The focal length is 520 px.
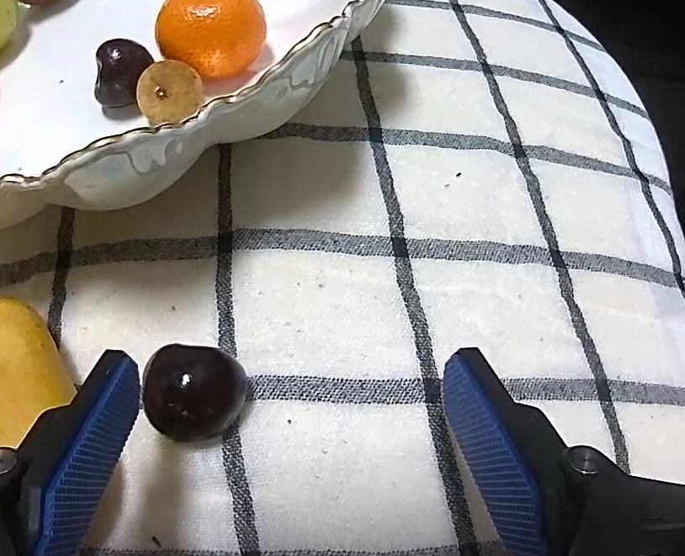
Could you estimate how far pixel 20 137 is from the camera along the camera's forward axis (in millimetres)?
182

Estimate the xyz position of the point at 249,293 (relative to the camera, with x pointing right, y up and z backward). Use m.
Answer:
(-0.030, -0.005, -0.168)

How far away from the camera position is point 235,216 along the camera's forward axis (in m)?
0.182

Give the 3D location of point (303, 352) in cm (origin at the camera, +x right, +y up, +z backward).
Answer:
(-1.2, -2.3, -16.0)

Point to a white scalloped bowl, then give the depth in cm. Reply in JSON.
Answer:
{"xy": [148, 177], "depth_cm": 13.5}

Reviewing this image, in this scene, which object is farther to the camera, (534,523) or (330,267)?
(330,267)

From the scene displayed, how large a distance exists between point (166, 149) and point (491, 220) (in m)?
0.121

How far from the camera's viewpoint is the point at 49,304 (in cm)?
15.9

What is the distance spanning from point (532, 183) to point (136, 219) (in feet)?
0.508

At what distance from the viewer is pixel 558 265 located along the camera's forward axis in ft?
0.597

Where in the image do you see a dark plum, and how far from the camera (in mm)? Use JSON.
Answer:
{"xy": [194, 394], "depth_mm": 131}

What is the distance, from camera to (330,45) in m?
0.138

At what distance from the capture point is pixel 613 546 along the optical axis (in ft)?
0.205

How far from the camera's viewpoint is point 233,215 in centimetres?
18.2

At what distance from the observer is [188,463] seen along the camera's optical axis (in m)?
0.140

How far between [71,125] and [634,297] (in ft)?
0.775

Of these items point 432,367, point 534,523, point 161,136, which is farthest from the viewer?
point 432,367

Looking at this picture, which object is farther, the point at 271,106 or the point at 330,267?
the point at 330,267

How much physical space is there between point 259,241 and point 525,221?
0.329ft
